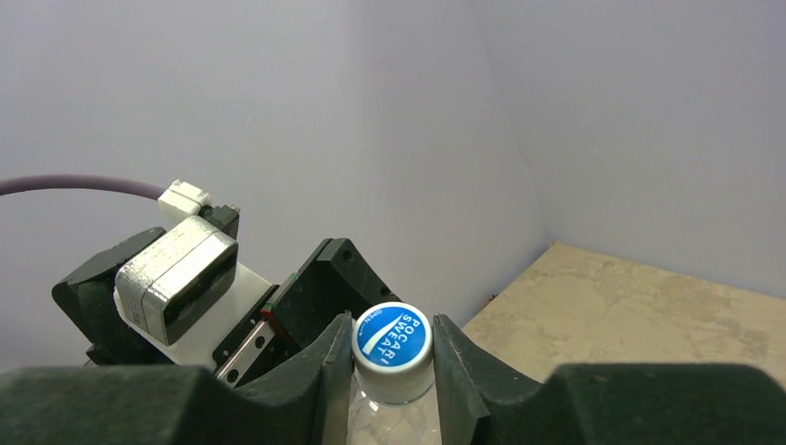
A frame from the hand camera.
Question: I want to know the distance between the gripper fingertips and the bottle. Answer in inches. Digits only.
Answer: 0.9

